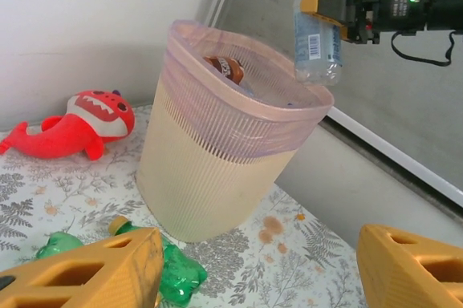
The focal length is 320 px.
**Should someone behind the camera, looking the same way, grab the held bottle near (317, 33) with their right or left hand to avoid reaching across their body?**
right

**In a per-half count of items, which half's total, right or left, does the held bottle near (317, 33) add to?**
right

